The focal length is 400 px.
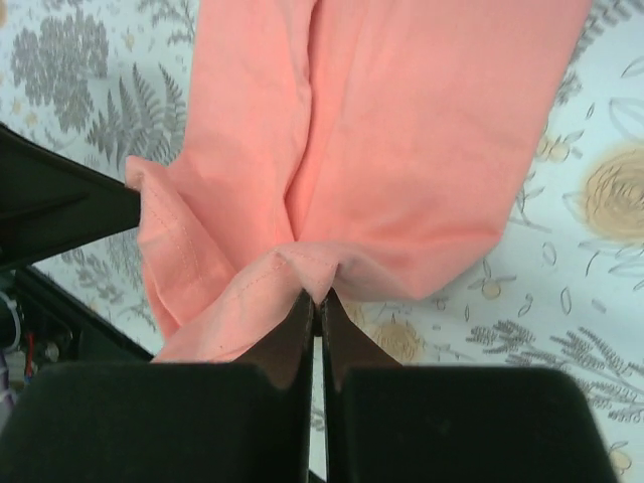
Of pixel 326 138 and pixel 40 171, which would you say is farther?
pixel 326 138

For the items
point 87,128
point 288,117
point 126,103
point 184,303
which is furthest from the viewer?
point 87,128

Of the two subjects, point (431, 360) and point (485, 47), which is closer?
point (485, 47)

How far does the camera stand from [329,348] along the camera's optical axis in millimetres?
88

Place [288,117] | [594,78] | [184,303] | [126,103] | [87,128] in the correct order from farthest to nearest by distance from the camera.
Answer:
[87,128] > [126,103] > [288,117] > [184,303] > [594,78]

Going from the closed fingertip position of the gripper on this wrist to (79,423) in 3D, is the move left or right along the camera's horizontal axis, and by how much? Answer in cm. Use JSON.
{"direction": "left", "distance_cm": 1.8}

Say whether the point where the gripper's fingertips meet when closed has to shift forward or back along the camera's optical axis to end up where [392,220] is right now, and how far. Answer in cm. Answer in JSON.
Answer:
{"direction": "forward", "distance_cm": 7.1}

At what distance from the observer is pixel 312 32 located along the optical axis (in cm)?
23.8

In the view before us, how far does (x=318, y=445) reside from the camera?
8.9 cm

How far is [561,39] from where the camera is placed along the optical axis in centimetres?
18.3

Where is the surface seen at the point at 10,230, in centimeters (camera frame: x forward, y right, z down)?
(18.3, -14.6, -0.7)

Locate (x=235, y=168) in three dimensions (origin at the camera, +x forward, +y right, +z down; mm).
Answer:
(261, -57, -51)

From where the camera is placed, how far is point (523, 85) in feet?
0.628

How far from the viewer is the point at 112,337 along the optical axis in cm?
36.7

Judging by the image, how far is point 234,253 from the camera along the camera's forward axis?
0.844 feet

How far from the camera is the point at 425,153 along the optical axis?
0.212 metres

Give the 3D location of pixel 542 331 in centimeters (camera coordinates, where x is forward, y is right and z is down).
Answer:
(20.0, 11.2, 4.4)

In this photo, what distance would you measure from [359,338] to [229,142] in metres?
0.204

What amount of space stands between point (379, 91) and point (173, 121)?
169mm

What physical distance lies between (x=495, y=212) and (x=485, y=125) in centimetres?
4.5

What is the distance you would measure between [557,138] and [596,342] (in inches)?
3.97

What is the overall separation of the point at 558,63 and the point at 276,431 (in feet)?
0.687

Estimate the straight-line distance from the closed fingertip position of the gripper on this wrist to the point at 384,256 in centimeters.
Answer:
7.8

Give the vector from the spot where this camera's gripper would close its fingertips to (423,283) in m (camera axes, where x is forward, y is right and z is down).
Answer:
(0.061, 0.055, 0.001)

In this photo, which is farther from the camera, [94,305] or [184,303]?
[94,305]

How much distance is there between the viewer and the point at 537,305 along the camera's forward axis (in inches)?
7.88
